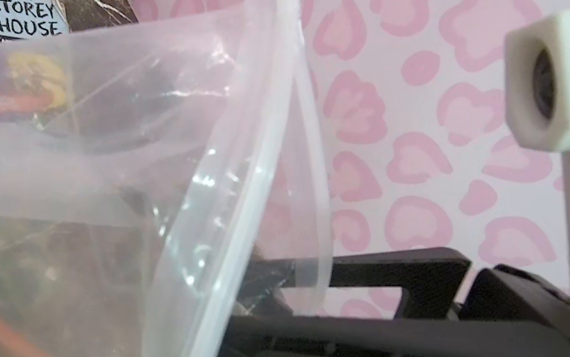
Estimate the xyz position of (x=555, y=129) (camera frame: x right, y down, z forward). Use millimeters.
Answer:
(64, -11, 139)

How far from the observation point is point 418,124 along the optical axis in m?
0.581

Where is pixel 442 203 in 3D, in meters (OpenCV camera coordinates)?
(0.169, 0.030, 0.592)

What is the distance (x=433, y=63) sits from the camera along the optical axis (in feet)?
1.840

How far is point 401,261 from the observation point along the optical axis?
6.97 inches

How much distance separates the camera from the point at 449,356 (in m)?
0.112

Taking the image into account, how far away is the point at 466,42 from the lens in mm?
546

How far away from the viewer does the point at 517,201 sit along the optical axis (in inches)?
22.28

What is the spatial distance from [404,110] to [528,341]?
1.567 feet

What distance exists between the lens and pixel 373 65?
1.910 ft

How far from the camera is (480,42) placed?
21.36 inches

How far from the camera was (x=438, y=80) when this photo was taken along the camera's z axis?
0.562 metres

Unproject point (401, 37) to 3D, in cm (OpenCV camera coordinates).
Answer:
(11.6, -14.3, 56.5)
